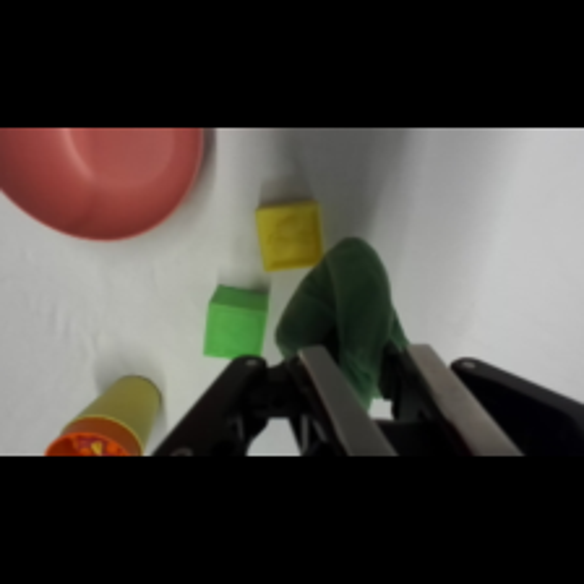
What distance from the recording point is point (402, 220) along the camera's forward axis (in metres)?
0.322

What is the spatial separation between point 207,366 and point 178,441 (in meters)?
0.307

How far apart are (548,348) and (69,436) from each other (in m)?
0.517

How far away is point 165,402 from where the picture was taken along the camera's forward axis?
38.6 cm

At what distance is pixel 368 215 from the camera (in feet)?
1.047

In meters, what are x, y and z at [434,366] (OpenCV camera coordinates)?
(0.045, 0.023, 0.101)

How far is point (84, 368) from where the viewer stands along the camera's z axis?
0.369 m

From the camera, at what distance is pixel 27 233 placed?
317mm

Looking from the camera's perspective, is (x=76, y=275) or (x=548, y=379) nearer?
(x=76, y=275)

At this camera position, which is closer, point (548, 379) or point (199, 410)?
point (199, 410)

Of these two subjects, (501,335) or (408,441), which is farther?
(501,335)

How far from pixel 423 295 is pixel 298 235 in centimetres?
16.5

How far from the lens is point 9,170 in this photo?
0.835 ft

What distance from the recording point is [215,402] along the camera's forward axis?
9.2 cm

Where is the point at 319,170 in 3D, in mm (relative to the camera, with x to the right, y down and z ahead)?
(25, -121, 304)

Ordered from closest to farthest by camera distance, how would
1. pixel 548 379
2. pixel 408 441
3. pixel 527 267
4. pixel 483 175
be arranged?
pixel 408 441
pixel 483 175
pixel 527 267
pixel 548 379

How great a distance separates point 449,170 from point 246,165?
197 millimetres

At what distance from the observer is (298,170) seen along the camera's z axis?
304 millimetres

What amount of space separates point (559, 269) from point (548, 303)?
0.039 metres

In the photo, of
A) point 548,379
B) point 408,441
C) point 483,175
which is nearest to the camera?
point 408,441

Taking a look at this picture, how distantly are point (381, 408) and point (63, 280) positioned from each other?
386 millimetres

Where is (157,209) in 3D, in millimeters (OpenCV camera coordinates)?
(-120, -76, 279)

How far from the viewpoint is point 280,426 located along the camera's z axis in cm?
40.1
